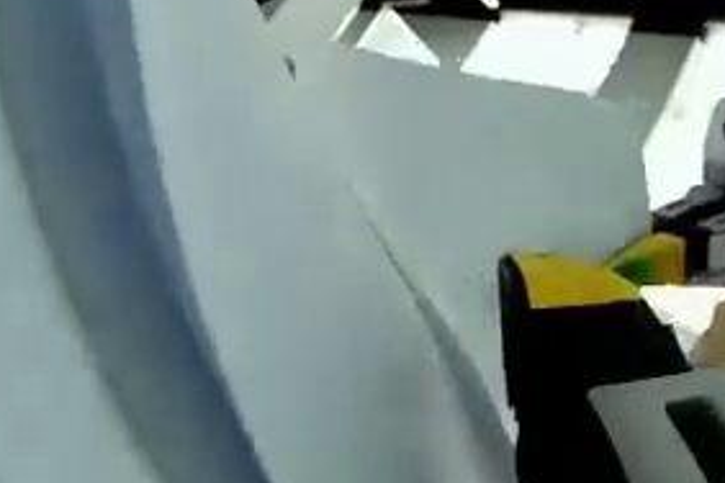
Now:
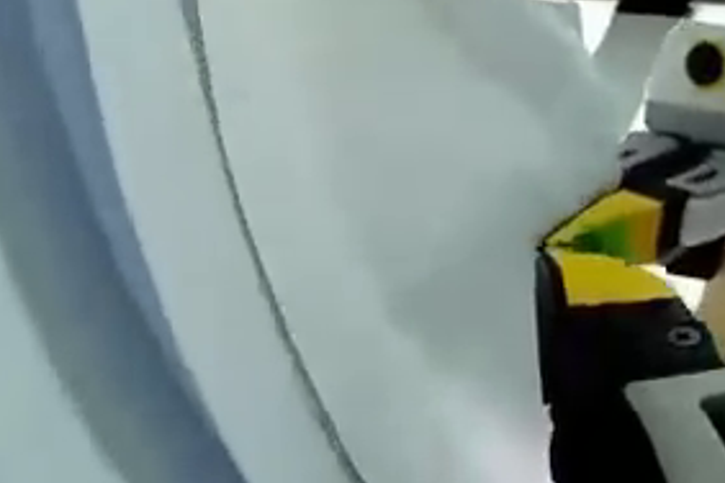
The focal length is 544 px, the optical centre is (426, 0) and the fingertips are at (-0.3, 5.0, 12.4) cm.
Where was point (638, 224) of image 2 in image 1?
[667, 257]
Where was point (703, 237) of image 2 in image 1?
[724, 265]
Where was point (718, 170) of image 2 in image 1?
out of view
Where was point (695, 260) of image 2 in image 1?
out of view
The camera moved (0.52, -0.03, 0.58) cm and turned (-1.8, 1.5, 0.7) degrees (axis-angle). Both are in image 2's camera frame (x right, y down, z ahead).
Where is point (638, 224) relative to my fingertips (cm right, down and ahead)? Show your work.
In image 1: (667, 257)
Lens distortion: too large to triangulate
Depth by eye ≈ 18.6 cm
Right of the camera ≈ 8.2 cm
Down from the camera ≈ 8.7 cm
Offset = (right, down, depth) - fingertips = (8.2, 8.7, 18.6) - (-0.3, 5.0, 12.4) = (8.5, 3.7, 6.2) cm
Is that point where the fingertips would close? no
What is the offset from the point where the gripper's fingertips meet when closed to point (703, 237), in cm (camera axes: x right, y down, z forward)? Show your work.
In image 1: (724, 265)
Lens distortion: too large to triangulate
Depth by eye ≈ 20.1 cm
Right of the camera ≈ 12.2 cm
Down from the camera ≈ 10.5 cm
Offset = (right, down, depth) - fingertips = (12.2, 10.5, 20.1) - (-0.3, 5.0, 12.4) = (12.5, 5.5, 7.7) cm
Is that point where the fingertips would close? no
